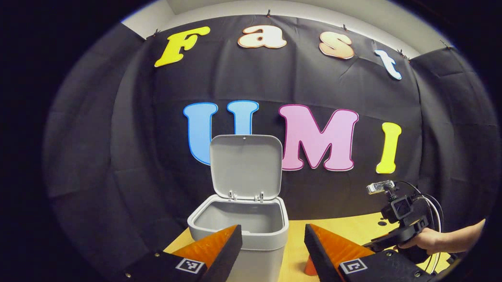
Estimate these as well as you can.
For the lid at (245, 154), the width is 20 cm.
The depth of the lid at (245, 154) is 40 cm.
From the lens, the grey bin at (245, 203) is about 43 cm away.
